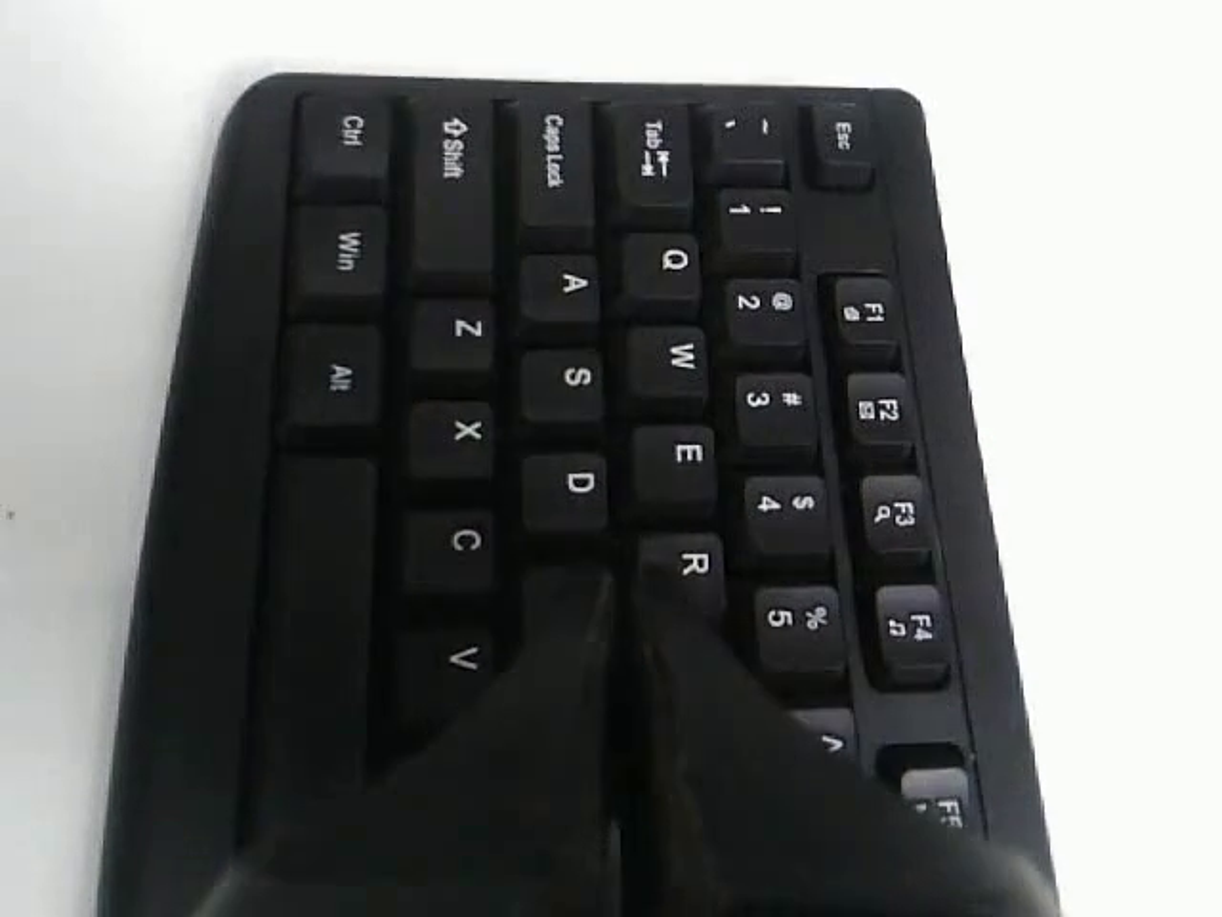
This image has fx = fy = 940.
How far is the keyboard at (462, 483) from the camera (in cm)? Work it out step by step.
True size ≈ 14.1 cm
Edge pixels: (154, 499), (977, 458)
Size in the image = √((977 − 154)² + (499 − 458)²) = 824 px
Distance from the camera = focal length × true size / size in the image = 940 × 14.1 / 824 = 16.1 cm
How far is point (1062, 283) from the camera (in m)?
0.203
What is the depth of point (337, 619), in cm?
14.6
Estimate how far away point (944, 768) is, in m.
0.148
